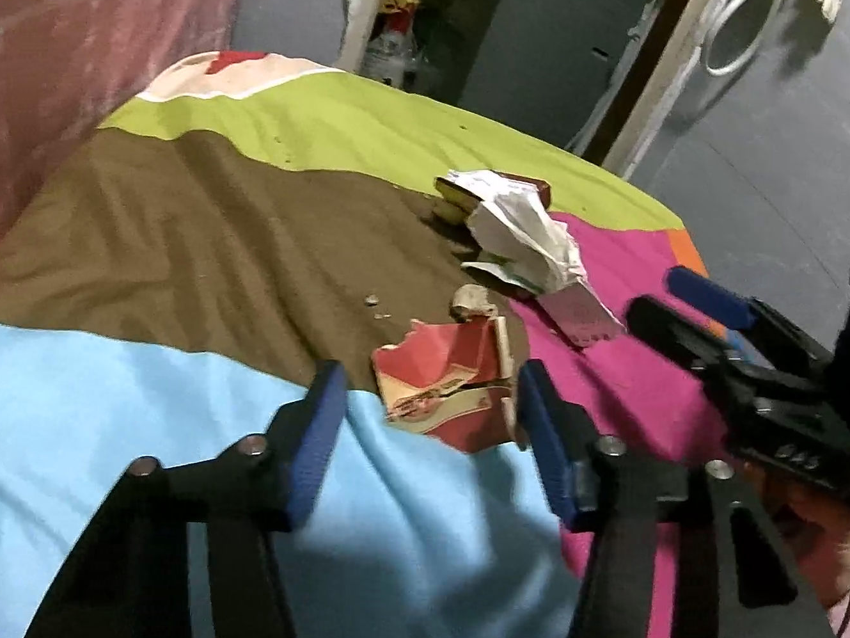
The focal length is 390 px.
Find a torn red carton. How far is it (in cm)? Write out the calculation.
Location: (449, 395)
Edges: (380, 390), (506, 381)
Span in pixels = sqrt((506 - 380)**2 + (390 - 381)**2) = 126 px
Actual span ~ 4.3 cm
Depth = focal length * actual span / span in pixels = 390 * 4.3 / 126 = 13.3 cm
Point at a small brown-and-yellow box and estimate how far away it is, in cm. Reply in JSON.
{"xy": [459, 196], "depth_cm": 20.4}
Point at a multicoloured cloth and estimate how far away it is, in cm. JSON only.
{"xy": [139, 247], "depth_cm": 13.4}
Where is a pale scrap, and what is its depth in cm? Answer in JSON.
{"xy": [472, 300], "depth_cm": 17.1}
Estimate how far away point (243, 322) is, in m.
0.13
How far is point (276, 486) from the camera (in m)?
0.07
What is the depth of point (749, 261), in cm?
64.2
